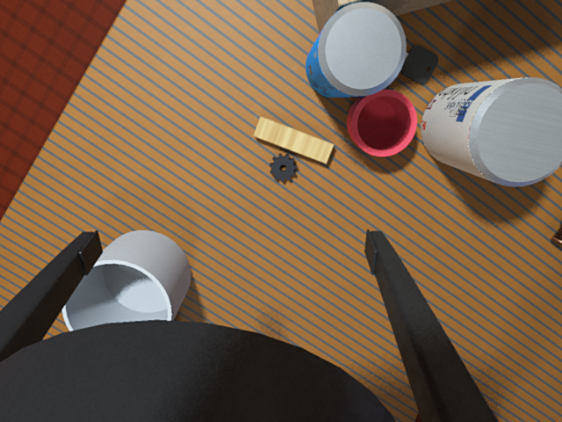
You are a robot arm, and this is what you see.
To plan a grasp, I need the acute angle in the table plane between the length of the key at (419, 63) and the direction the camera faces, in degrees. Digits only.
63
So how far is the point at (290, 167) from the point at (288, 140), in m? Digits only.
0.03
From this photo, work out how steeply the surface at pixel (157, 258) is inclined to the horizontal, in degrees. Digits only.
90
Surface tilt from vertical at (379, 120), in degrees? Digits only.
90
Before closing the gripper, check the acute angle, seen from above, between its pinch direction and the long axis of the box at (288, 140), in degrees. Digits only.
21
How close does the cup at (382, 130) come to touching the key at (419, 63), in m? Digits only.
0.02
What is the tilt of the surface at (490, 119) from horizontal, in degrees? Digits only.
0
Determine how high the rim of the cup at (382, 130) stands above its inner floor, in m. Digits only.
0.04
